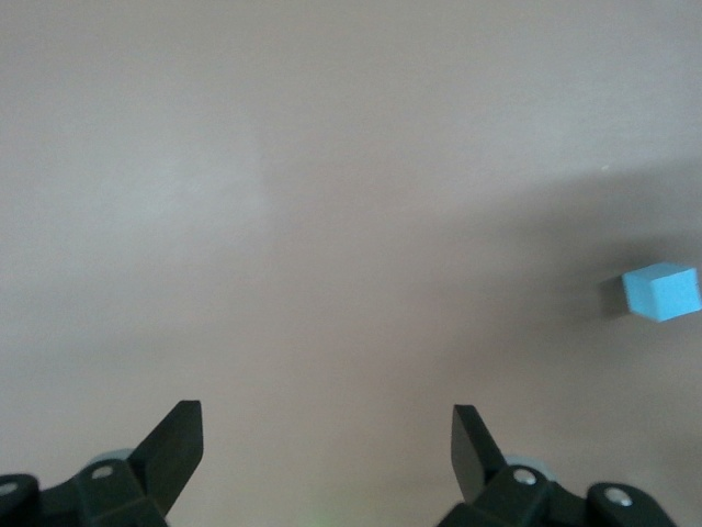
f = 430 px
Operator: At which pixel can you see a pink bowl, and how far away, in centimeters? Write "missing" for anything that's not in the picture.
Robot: missing
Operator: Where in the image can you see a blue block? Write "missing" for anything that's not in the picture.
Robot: (x=660, y=292)
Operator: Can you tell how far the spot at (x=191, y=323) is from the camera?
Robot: 63.1 centimetres
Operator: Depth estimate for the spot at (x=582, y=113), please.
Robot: 58.1 centimetres
